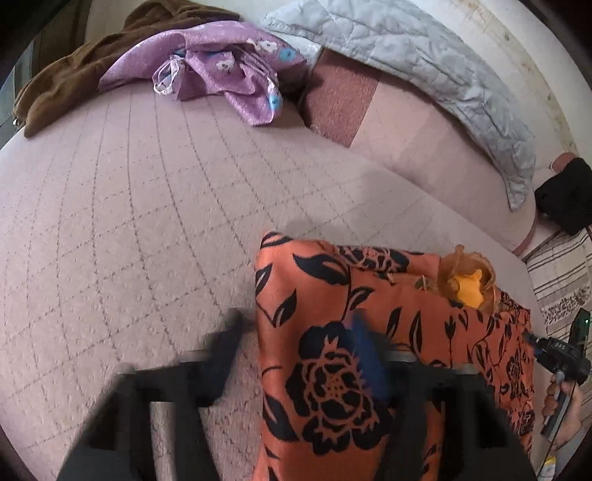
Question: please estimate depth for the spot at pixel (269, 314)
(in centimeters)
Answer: 11.4 cm.

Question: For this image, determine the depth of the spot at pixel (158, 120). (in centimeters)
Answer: Maybe 19.5 cm.

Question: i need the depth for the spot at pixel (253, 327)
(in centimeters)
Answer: Around 12.6 cm.

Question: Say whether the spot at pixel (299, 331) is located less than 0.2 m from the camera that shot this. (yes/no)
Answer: yes

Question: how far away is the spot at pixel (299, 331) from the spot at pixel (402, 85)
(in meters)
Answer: Close to 0.392 m.

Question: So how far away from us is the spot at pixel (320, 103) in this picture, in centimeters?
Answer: 32.3 cm, roughly.

